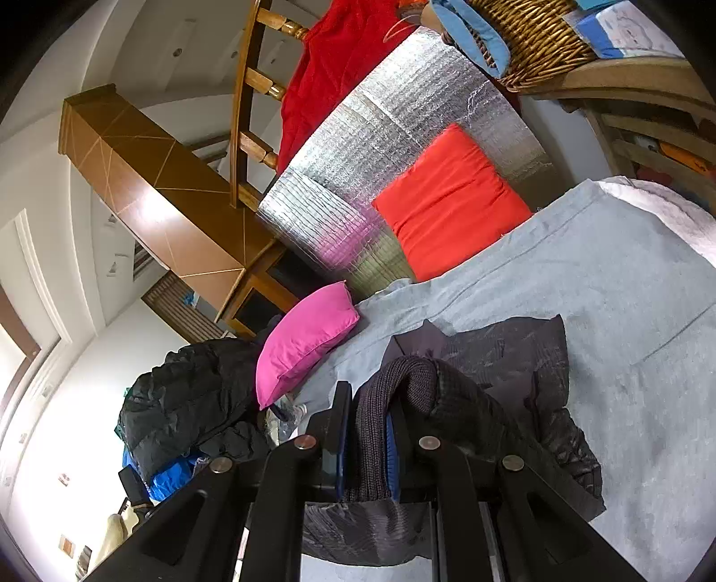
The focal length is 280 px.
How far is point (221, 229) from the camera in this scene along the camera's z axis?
1.01 metres

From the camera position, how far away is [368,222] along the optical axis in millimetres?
1009

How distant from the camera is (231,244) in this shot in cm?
101.4

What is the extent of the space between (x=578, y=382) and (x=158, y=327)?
5.12 m

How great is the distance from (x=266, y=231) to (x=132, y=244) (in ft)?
10.73

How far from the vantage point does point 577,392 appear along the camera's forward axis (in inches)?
9.79

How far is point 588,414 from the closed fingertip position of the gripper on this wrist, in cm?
27.5

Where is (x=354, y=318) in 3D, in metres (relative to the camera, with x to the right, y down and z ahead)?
(-0.027, 0.005, 0.683)

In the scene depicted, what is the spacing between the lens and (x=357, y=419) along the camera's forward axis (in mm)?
99

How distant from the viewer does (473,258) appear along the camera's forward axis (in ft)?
2.08

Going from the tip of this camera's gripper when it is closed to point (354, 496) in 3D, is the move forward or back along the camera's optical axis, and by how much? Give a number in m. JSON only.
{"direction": "back", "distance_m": 0.044}

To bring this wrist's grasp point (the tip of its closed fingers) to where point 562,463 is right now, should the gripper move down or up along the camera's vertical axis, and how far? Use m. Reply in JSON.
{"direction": "down", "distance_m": 0.113}

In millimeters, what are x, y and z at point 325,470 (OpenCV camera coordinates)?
(-12, 45, 72)

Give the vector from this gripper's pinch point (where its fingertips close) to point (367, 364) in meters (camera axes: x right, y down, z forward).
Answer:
(0.005, 0.086, 0.574)

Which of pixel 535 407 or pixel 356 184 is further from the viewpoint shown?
pixel 356 184

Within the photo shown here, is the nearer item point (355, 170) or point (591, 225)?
point (591, 225)

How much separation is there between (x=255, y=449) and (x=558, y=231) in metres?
0.98

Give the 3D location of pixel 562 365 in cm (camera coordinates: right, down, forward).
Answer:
(22.6, 5.6, 25.6)

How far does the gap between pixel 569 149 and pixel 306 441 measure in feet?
3.40

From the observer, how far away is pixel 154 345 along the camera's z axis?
140.73 inches

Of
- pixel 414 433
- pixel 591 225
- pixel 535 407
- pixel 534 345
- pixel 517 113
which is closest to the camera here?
pixel 414 433

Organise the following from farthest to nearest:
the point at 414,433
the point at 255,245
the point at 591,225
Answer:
the point at 255,245, the point at 591,225, the point at 414,433

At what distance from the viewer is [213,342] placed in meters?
1.04

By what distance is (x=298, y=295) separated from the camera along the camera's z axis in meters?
1.14

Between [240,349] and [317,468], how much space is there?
3.305ft

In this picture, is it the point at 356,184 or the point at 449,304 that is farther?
the point at 356,184

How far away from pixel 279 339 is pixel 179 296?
449.5 centimetres
